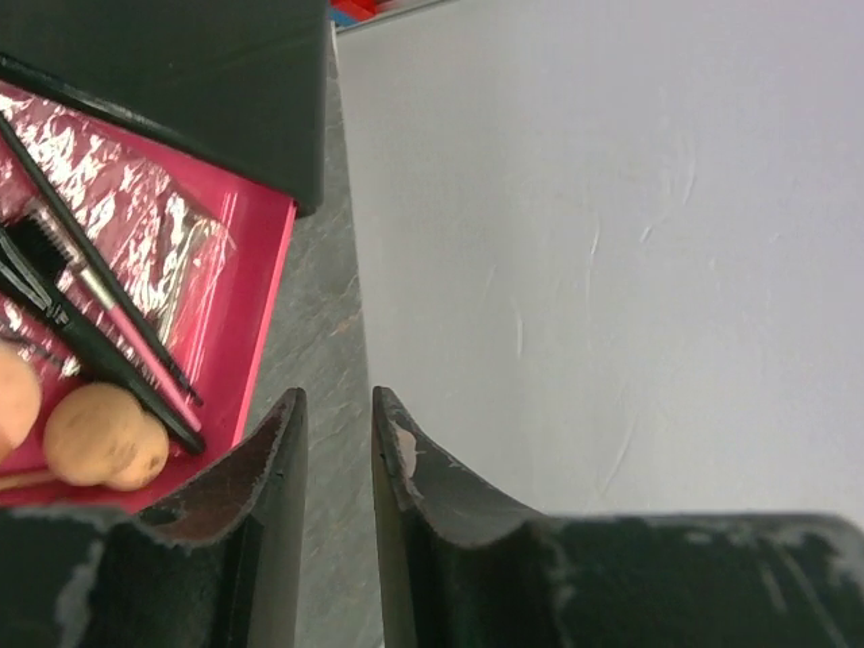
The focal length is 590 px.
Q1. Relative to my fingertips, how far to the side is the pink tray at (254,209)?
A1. 40 mm to the left, more or less.

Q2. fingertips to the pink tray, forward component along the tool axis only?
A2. 136 mm or so.

